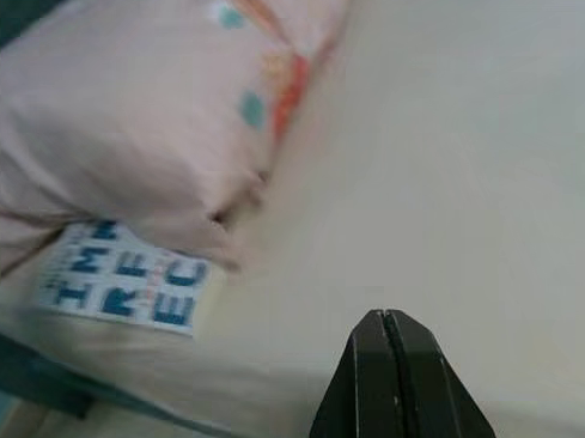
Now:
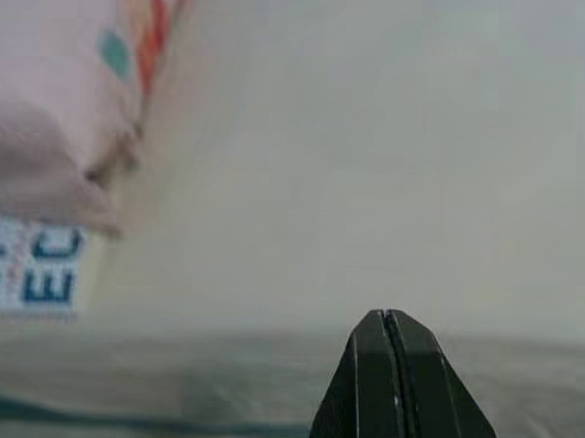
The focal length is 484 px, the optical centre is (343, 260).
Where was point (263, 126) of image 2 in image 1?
[378, 176]
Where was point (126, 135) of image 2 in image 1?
[251, 183]
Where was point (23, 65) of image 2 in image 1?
[176, 121]
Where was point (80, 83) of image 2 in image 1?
[217, 136]
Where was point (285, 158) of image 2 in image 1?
[395, 209]
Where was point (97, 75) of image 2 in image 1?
[232, 130]
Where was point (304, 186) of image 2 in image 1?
[410, 237]
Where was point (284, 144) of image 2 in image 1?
[395, 195]
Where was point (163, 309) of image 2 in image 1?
[263, 343]
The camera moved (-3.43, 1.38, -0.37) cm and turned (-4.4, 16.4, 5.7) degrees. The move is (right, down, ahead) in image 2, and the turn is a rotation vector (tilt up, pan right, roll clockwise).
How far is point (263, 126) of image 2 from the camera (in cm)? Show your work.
Match in image 1: (378, 176)
Lens distortion: small
Without the rotation = (378, 176) rotated by (4.4, -16.4, -5.7) degrees = (226, 138)
Disparity in x = 226 - 263 = -37 px
Pixels from centre = 226 - 343 = -117 px
Depth = (focal length · move right - pixels from centre · move ahead) / disparity = (484 · (-3.43) - (-117) · (-0.37)) / (-37) = (-1660.12 - 43.29) / (-37) = -1703.41 / (-37) = 46.0 cm
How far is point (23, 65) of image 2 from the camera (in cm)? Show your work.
Match in image 1: (176, 121)
Lens distortion: small
Without the rotation = (176, 121) rotated by (4.4, -16.4, -5.7) degrees = (-28, 81)
Disparity in x = -28 - 23 = -51 px
Pixels from centre = -28 - 343 = -371 px
Depth = (focal length · move right - pixels from centre · move ahead) / disparity = (484 · (-3.43) - (-371) · (-0.37)) / (-51) = (-1660.12 - 137.27) / (-51) = -1797.39 / (-51) = 35.2 cm
